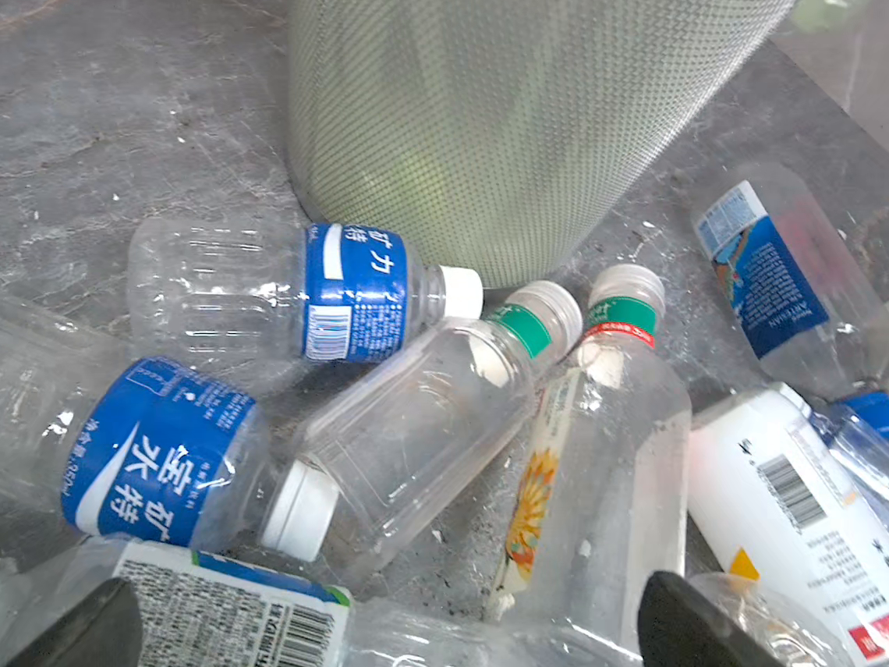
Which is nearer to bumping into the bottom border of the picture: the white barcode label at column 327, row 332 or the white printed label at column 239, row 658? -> The white printed label
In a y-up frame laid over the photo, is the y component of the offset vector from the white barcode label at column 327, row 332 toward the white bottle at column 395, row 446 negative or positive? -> Negative
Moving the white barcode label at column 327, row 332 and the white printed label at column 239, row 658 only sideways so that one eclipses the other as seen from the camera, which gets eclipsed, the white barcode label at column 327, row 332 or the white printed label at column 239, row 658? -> The white barcode label
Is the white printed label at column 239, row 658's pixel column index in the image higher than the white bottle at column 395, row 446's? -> No
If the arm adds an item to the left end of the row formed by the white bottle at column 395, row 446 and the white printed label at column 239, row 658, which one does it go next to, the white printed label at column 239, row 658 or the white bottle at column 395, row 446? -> The white printed label
